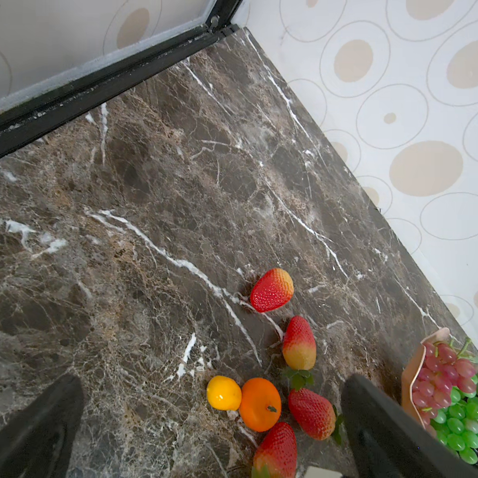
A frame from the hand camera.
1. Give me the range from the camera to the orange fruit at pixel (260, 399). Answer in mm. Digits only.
255
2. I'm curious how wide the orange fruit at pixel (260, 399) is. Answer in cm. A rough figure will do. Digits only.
4
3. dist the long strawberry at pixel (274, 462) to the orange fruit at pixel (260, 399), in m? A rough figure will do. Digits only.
0.05
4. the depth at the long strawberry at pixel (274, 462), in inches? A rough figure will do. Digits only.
10
